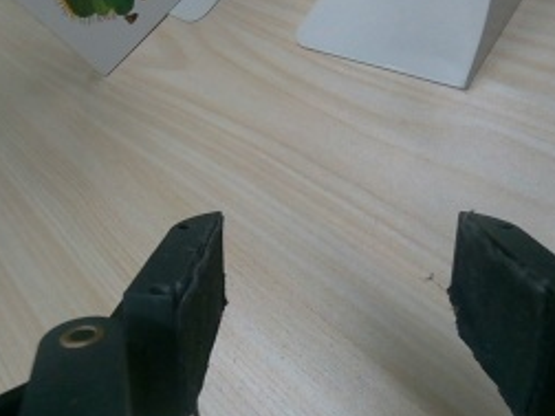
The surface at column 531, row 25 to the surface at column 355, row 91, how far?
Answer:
67 mm
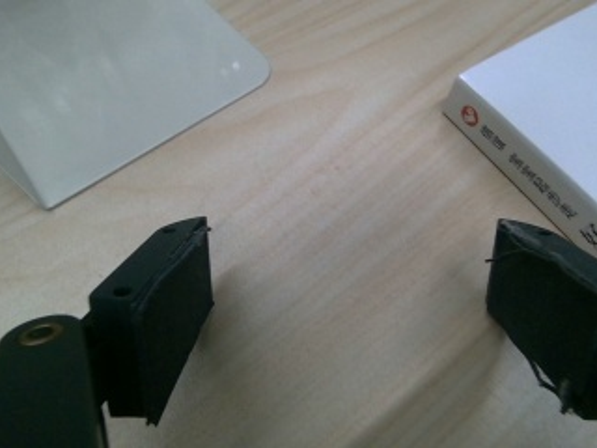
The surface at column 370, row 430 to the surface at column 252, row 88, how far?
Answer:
108 mm
